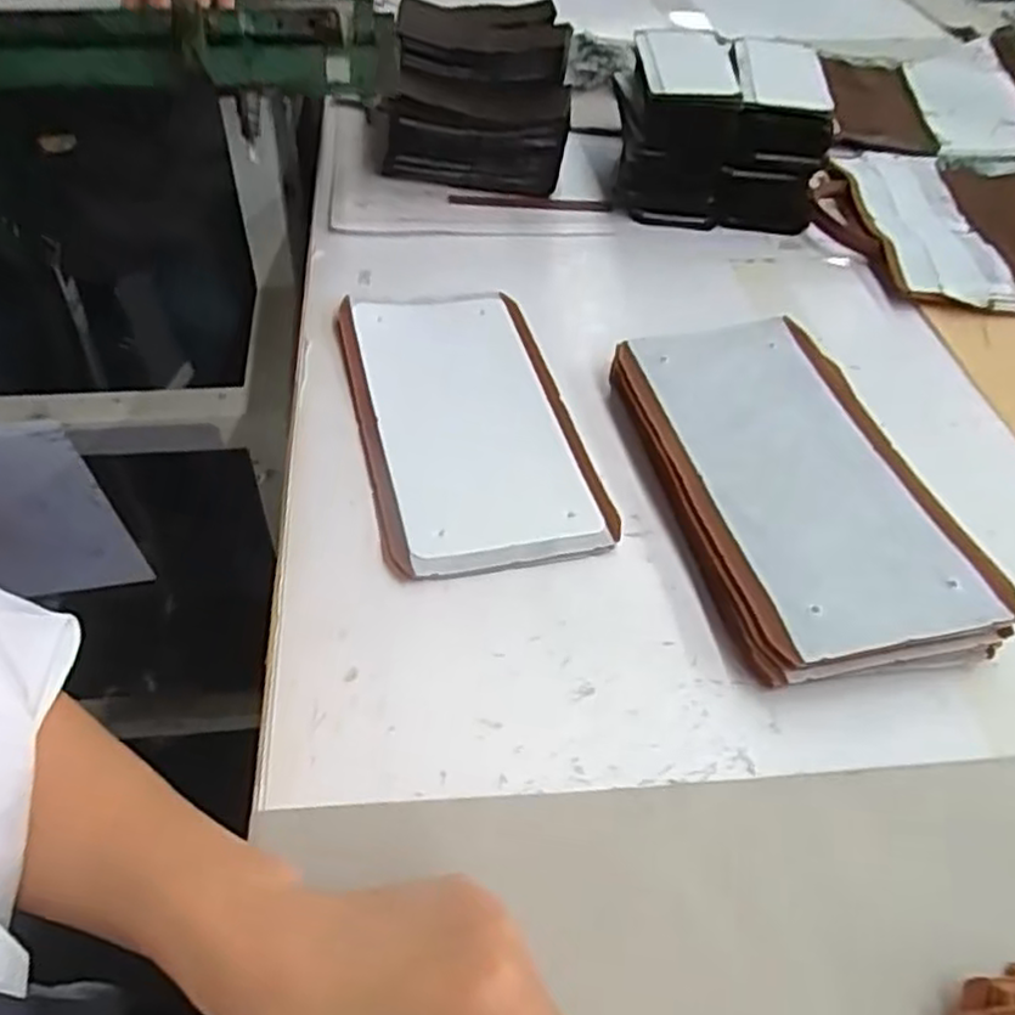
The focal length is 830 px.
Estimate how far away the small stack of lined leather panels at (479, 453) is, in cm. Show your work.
Opposite edges: (452, 298), (508, 568)
True span ≈ 17.2 cm
Span in pixels = √((508 - 452)² + (568 - 298)²) = 276 px
Depth = focal length · true span / span in pixels = 830 · 17.2 / 276 = 51.7 cm
